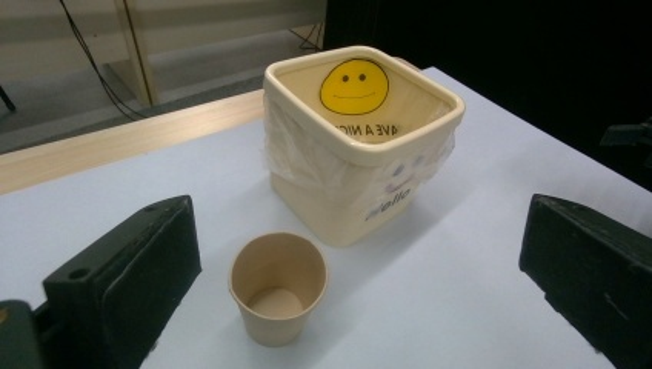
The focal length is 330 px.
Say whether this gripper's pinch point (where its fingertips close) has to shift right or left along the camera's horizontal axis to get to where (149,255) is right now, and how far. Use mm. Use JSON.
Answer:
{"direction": "left", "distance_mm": 45}

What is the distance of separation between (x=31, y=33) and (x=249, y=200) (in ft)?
4.06

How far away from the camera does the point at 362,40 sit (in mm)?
1298

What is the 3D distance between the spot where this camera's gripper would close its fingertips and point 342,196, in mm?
182

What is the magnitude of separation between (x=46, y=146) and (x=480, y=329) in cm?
56.1

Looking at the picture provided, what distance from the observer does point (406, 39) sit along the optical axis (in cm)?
119.3

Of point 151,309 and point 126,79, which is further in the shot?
point 126,79

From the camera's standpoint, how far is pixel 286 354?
0.930ft

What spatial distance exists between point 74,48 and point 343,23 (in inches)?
39.21

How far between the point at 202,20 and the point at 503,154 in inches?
54.20

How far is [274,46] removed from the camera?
1892 millimetres

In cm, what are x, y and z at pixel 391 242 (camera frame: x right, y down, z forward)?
(7.5, 6.6, 38.3)

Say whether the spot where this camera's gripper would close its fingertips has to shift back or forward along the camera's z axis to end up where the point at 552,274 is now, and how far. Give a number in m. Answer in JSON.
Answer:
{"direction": "back", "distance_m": 0.035}

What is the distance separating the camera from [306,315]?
241 mm

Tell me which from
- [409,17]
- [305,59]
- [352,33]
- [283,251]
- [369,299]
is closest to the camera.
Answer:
[283,251]

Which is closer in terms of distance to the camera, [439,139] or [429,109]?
[439,139]

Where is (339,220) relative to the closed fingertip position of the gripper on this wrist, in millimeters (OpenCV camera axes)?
(3, 28, 214)

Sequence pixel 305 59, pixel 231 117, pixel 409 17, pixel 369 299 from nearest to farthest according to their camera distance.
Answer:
pixel 369 299 → pixel 305 59 → pixel 231 117 → pixel 409 17

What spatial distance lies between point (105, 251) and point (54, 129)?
1559 millimetres

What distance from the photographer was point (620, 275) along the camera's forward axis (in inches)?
2.47

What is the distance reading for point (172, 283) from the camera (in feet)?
0.25

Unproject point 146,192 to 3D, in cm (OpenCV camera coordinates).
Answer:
(-20.3, 0.9, 37.7)

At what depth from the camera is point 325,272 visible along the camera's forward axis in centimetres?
25.2

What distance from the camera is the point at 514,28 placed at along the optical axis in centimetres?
89.3

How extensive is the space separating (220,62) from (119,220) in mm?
1536

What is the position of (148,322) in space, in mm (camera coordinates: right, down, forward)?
(-36, 28, 67)

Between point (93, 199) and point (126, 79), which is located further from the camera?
point (126, 79)
